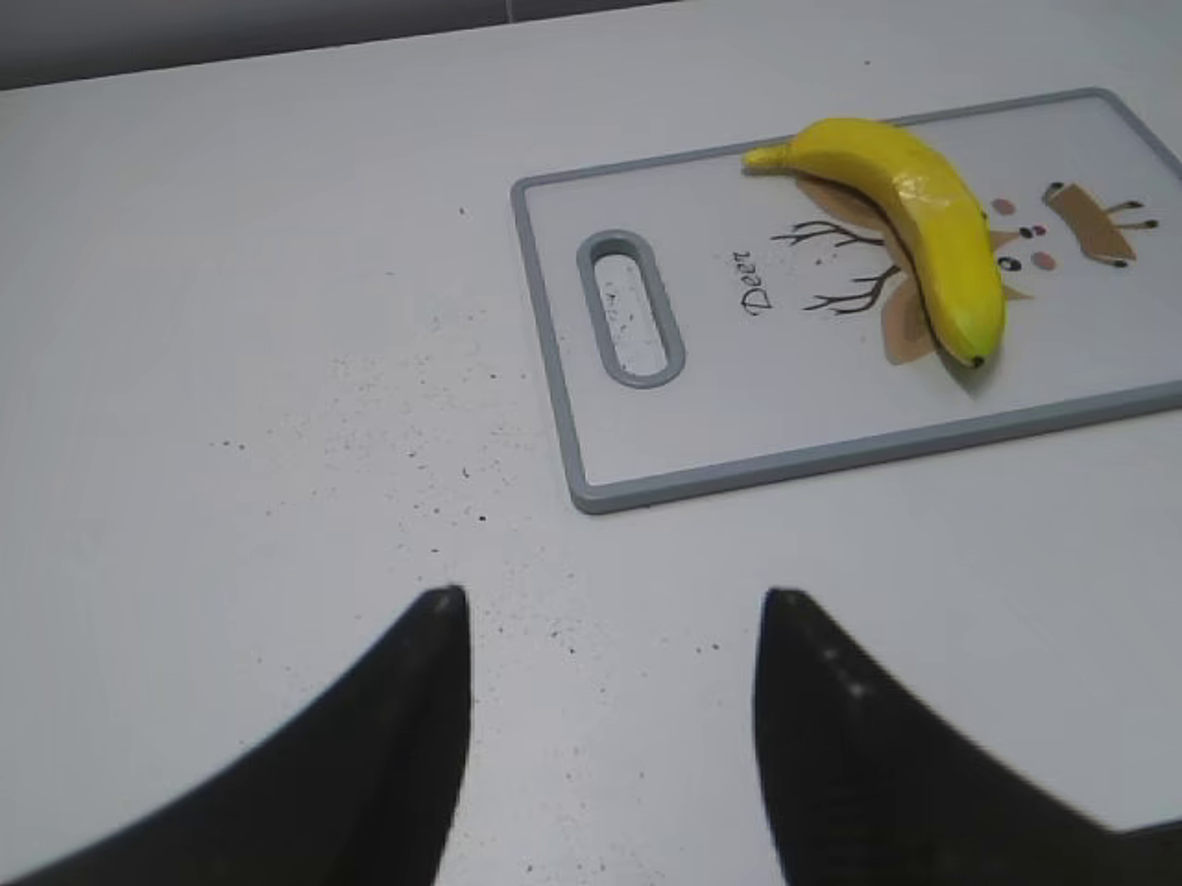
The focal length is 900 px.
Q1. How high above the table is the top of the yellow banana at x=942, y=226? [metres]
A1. 0.043

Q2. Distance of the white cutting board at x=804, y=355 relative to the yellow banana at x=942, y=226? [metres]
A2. 0.088

